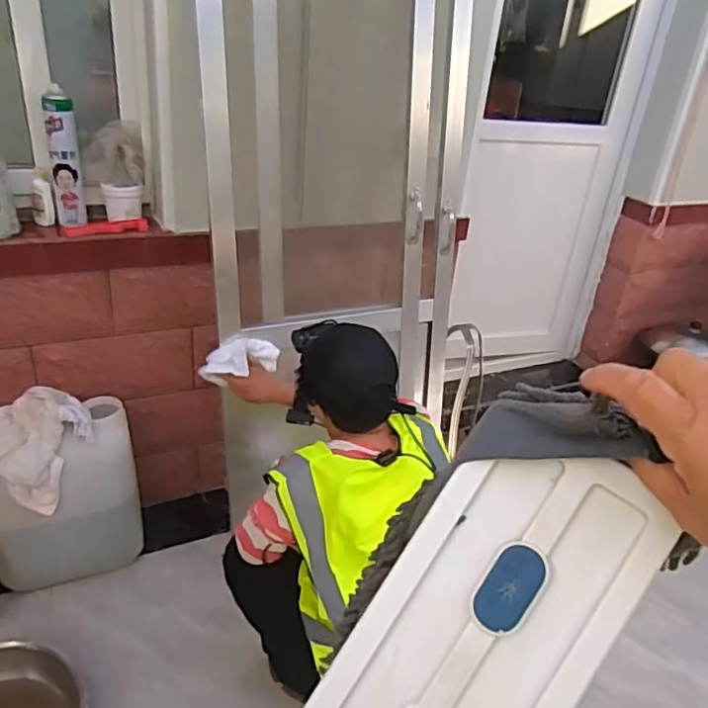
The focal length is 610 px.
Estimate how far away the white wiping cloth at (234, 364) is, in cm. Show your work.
Edge pixels: (198, 372), (279, 349)
Physical size ≈ 20.9 cm
Apparent size = sqrt((279 - 198)^2 + (372 - 349)^2) = 84 px
Depth = focal length * physical size / apparent size = 610 * 20.9 / 84 = 151.8 cm
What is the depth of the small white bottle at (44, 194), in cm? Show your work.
Edge pixels: (38, 167), (45, 227)
Physical size ≈ 14.7 cm
Apparent size = sqrt((45 - 38)^2 + (227 - 167)^2) = 60 px
Depth = focal length * physical size / apparent size = 610 * 14.7 / 60 = 149.4 cm
